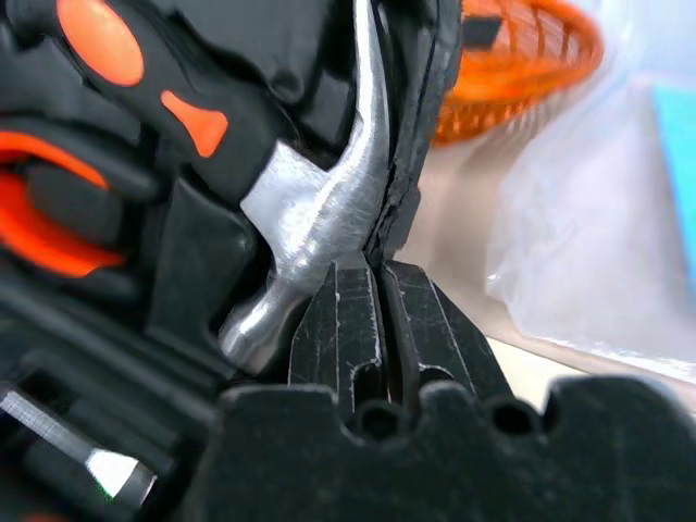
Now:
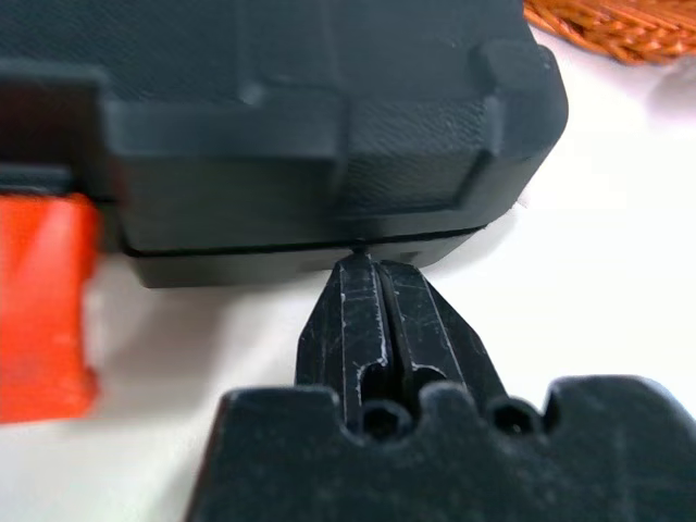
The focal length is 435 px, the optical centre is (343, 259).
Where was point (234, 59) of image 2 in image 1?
out of view
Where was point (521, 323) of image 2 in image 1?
hidden
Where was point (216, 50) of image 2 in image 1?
out of view
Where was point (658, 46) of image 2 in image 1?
hidden
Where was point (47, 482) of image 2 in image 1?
out of view
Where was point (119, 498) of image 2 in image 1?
out of view
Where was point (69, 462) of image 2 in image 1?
out of view
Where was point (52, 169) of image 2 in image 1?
out of view
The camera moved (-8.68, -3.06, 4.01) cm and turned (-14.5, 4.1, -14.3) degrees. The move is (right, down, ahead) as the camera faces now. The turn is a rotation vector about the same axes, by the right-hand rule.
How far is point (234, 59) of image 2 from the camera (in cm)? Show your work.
In image 1: out of view, so can't triangulate
Depth by eye ≈ 6.8 cm
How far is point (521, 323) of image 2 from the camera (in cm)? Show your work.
In image 1: hidden, so can't triangulate
Depth by eye ≈ 13.8 cm
